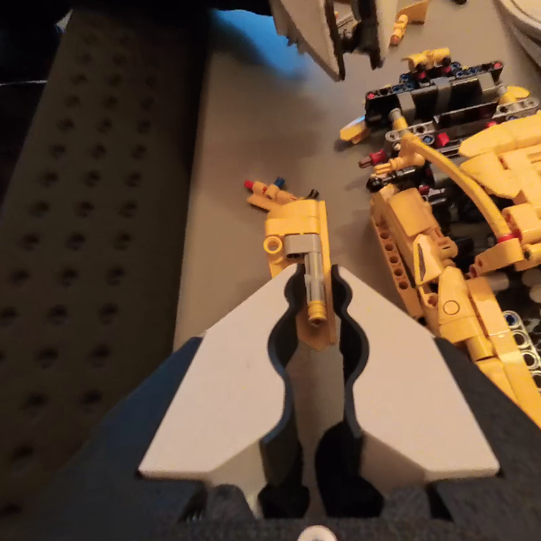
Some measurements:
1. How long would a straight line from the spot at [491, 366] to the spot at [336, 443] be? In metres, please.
0.079 m
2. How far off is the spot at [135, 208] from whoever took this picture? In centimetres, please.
22.1 cm
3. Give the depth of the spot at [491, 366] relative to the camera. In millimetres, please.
112 mm
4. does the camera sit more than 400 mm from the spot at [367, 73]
no
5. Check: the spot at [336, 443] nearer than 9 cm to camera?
no
